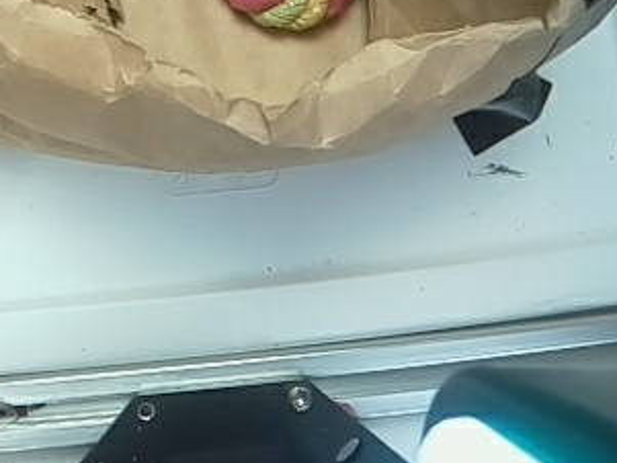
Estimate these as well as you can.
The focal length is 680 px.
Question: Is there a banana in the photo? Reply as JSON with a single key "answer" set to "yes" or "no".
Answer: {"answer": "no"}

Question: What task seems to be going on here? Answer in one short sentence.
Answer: The gripper seems to be reaching toward a colourful braided item in a brown paper bag, perhaps to pick it up or after placing it there.

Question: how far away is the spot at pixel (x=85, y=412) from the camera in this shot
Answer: about 0.260 meters

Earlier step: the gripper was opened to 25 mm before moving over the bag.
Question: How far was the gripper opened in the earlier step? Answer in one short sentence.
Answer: The gripper was opened to 25 mm.

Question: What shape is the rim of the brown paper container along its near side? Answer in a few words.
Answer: Curved and crumpled

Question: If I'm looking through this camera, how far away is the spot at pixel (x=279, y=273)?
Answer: about 0.275 meters

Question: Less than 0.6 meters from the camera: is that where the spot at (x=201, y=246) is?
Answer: yes

